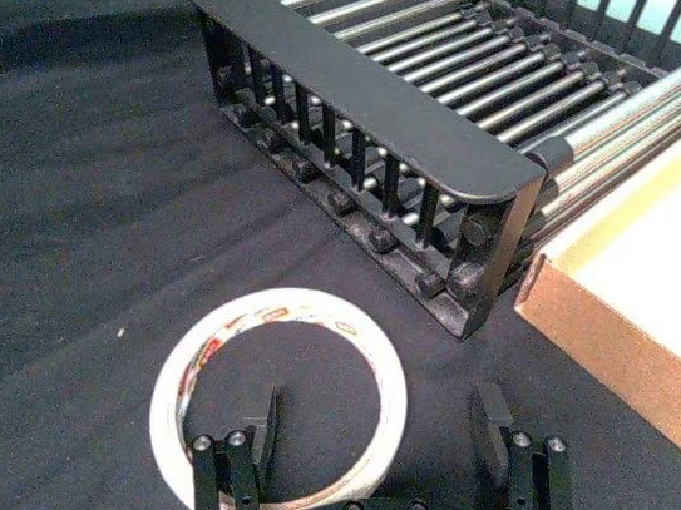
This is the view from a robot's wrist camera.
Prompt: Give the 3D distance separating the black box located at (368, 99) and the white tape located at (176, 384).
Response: approximately 125 mm

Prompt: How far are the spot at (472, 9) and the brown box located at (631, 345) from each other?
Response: approximately 312 mm

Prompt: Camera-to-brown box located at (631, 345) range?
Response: approximately 169 mm

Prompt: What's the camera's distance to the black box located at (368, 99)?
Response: approximately 168 mm

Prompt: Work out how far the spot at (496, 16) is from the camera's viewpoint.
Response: approximately 388 mm

